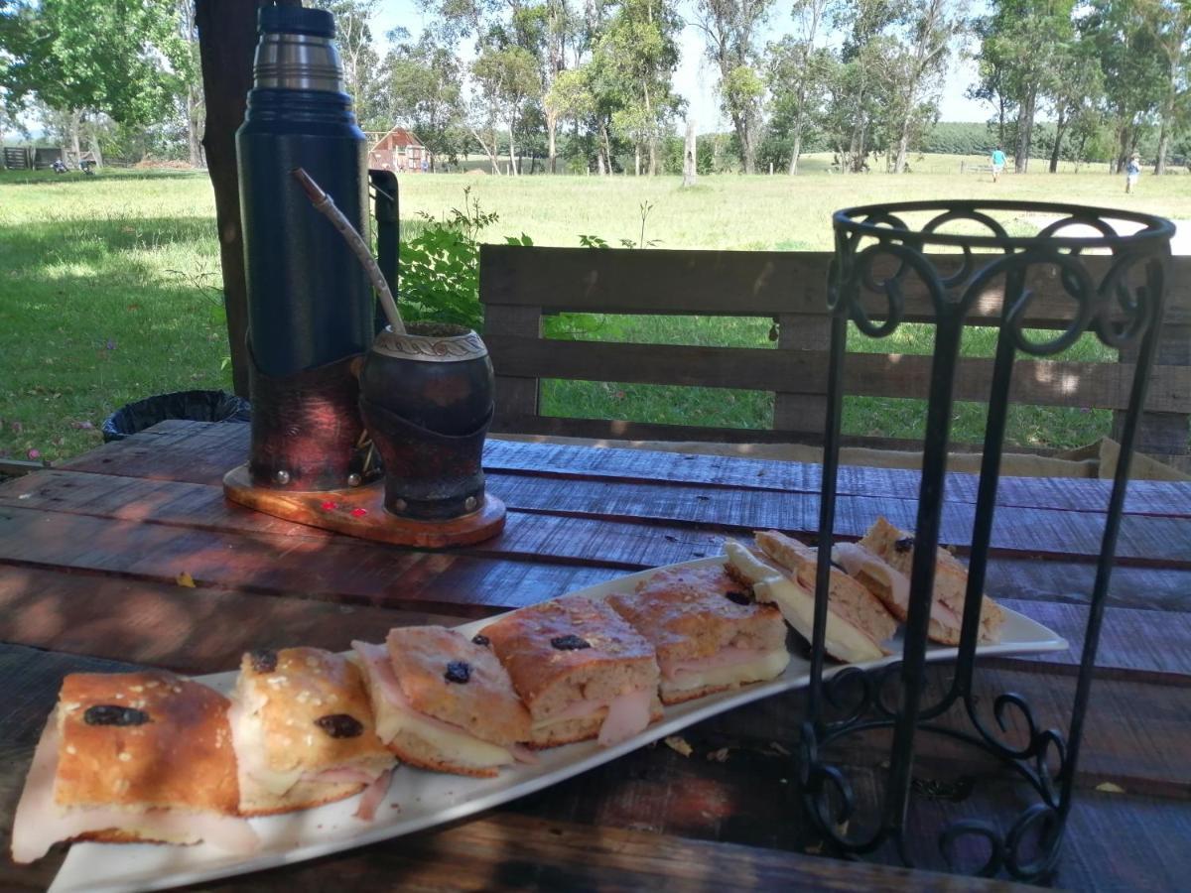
Operator: Find the distance between the sandwich seen at column 133, row 768 and the camera. Roughly is fine.
Robot: 58 cm.
Operator: How wide is the sandwich seen at column 133, row 768 from the gripper's point of view? Roughly is fine.
Robot: 8 cm.
Operator: I want the one farther from the camera, the ham slice seen at column 90, row 820 or the black thermos seen at column 304, row 256.
Robot: The black thermos.
Operator: What does the black wrought iron stand seen at column 948, row 292 measure lengthwise? Roughly is fine.
Robot: 26 cm.
Operator: Tell me the actual length of the black thermos seen at column 304, row 256. Roughly is fine.
Robot: 30 cm.
Operator: Give the depth of the black wrought iron stand seen at column 948, row 292 relative to the camera. Roughly is fine.
Robot: 58 cm.
